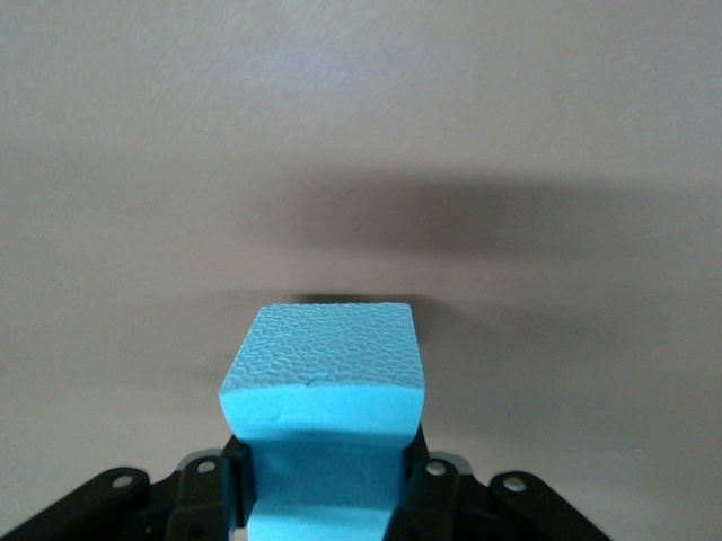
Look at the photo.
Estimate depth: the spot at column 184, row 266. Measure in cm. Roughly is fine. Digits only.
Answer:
21
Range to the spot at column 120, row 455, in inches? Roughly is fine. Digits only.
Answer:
10
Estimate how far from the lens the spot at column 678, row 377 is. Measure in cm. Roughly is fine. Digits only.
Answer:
21
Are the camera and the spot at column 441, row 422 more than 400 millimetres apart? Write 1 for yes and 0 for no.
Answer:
0
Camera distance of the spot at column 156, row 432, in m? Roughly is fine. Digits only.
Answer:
0.25
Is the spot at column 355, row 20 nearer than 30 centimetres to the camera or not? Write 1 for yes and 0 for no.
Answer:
1
